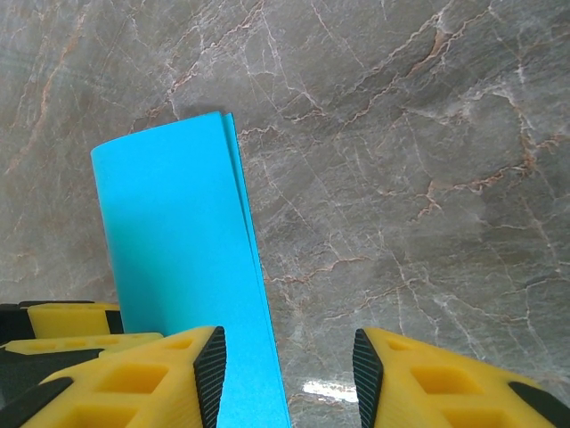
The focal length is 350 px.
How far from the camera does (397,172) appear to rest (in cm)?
12.8

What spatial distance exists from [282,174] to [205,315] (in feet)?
0.261

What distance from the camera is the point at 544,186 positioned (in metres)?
0.104

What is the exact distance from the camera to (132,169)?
17.4 cm

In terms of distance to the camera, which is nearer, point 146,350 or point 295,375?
point 146,350

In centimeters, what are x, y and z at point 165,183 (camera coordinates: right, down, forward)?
(-6.1, -1.4, 17.2)

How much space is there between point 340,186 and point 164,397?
0.101 m

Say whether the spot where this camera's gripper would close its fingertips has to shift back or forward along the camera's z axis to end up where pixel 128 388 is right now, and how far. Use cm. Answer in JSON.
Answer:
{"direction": "back", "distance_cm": 2.2}

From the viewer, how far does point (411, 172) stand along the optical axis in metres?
0.125

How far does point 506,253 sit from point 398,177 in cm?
4.3

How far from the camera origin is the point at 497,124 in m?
0.110

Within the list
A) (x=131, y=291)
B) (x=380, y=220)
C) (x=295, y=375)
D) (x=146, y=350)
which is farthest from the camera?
(x=131, y=291)

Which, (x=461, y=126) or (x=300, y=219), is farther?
(x=300, y=219)

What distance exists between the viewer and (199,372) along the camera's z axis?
0.073m

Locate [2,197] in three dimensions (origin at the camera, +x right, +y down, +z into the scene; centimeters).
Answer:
(-27.7, -1.3, 33.4)

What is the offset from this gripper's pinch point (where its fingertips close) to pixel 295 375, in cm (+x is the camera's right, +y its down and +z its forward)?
(0.3, 4.0, 6.4)

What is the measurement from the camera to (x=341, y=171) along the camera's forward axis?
140 millimetres

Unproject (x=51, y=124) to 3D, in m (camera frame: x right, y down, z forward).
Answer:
(-0.187, -0.068, 0.272)

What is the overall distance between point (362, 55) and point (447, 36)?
30 millimetres

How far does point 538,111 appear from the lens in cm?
10.4

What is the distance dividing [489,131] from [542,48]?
2.7 centimetres

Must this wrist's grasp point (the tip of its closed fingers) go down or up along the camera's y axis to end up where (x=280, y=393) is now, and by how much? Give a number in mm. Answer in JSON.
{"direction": "down", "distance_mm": 50}

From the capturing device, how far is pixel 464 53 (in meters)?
0.114

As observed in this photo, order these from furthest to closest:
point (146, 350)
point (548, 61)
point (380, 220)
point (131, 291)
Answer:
point (131, 291)
point (380, 220)
point (548, 61)
point (146, 350)

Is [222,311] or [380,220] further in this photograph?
[222,311]

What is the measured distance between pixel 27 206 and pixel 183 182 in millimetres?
224

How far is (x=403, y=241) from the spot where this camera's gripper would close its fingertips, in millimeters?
60
